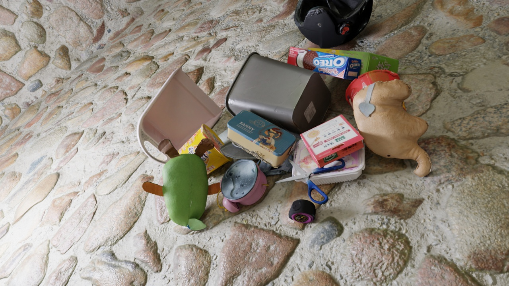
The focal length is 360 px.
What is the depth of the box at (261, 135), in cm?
93.8
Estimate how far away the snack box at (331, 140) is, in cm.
83.7
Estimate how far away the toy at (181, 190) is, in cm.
97.8
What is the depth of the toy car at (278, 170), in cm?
98.1
